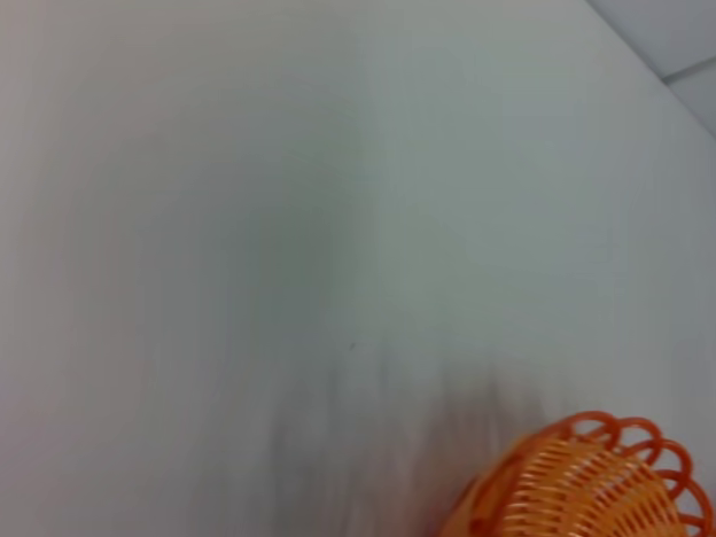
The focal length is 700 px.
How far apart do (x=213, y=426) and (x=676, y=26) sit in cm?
42.3

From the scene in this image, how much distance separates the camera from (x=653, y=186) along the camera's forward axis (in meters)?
0.448

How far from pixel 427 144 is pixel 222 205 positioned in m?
0.108

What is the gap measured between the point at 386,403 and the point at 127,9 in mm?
135

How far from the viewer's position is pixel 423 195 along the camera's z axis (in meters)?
0.262

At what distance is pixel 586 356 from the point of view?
12.78 inches

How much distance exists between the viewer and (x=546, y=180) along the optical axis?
0.339 metres

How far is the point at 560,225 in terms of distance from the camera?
13.34 inches

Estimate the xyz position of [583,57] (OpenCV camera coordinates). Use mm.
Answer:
(131, -122, 412)

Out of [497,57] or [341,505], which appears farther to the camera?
[497,57]

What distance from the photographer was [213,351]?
0.177 metres

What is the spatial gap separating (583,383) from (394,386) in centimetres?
12.9

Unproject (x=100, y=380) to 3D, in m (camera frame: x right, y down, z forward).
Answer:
(-0.057, 0.025, 0.154)

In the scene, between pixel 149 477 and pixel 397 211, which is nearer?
pixel 149 477

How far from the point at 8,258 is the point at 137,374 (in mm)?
37

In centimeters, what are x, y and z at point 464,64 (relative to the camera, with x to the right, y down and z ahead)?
(4.6, -8.9, 30.8)

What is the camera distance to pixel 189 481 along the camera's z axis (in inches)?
6.43

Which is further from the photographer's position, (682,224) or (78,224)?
(682,224)

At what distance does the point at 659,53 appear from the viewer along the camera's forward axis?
1.588ft

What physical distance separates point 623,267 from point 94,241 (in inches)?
11.83

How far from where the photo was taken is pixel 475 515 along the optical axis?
7.35 inches

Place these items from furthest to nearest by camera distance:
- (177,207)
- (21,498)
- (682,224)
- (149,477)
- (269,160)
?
1. (682,224)
2. (269,160)
3. (177,207)
4. (149,477)
5. (21,498)

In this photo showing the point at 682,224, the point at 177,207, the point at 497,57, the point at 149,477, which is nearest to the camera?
the point at 149,477
